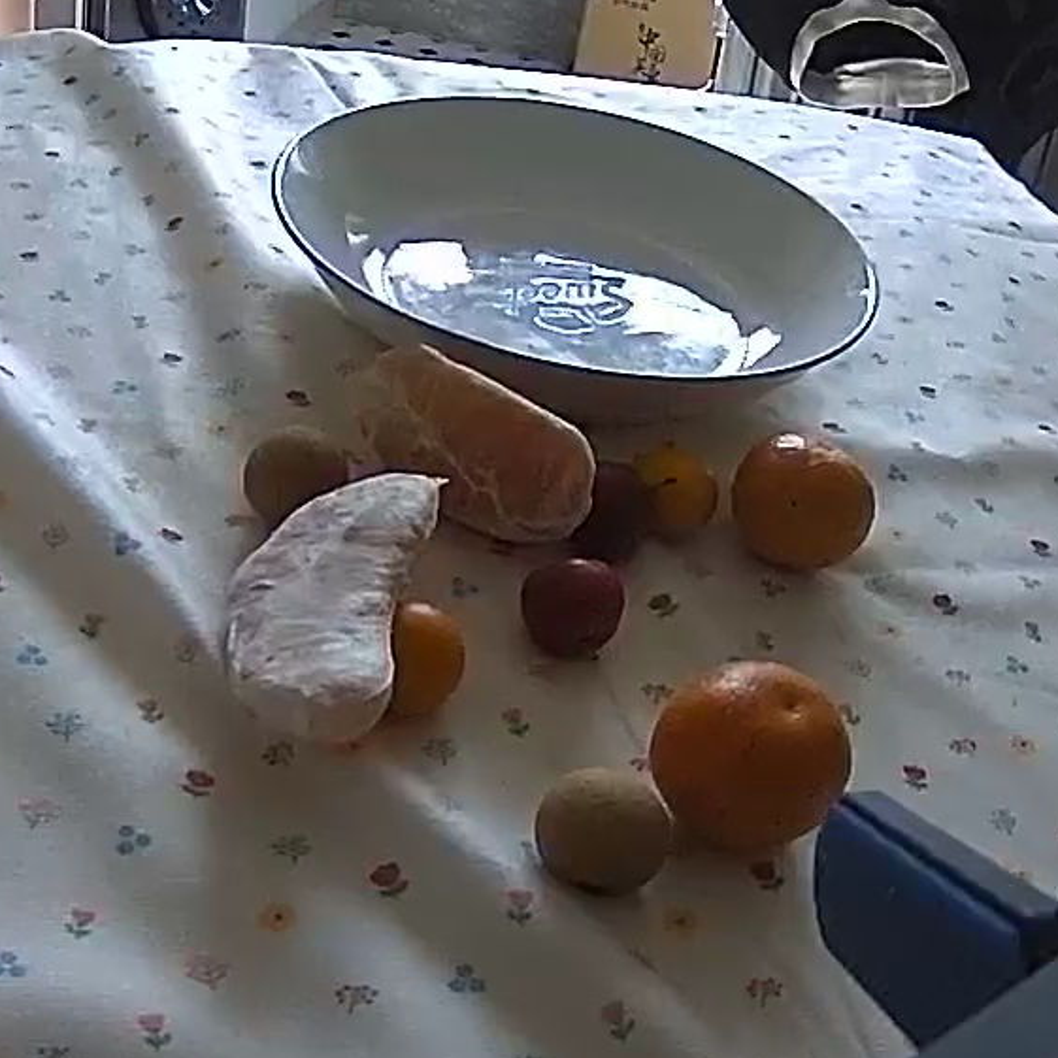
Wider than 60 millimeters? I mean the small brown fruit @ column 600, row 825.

No.

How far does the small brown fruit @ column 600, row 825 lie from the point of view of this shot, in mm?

276 millimeters.

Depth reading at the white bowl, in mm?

505 millimeters.

